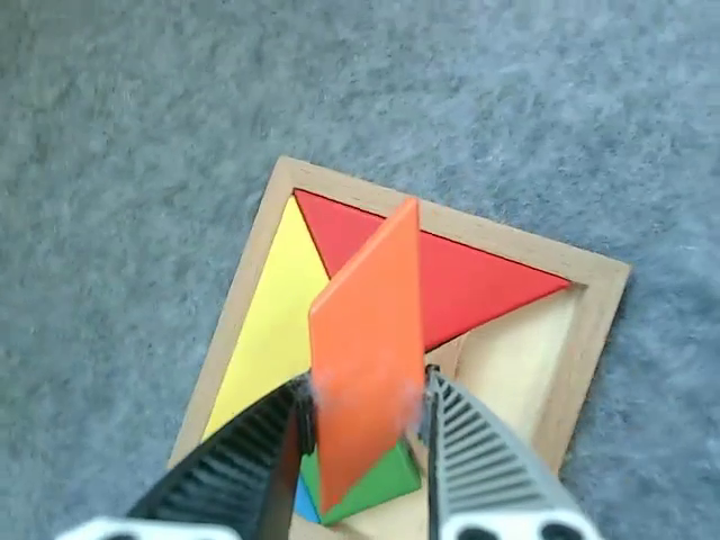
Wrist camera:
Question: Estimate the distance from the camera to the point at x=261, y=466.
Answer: Its depth is about 8.8 cm.

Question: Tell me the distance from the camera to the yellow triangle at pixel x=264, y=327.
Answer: Estimated at 17.7 cm.

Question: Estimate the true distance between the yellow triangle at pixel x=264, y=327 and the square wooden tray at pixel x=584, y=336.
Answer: Just about 10.3 cm.

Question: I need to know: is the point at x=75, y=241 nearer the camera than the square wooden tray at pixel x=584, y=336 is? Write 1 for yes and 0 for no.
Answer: 0

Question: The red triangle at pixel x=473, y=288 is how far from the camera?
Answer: About 15.9 cm.

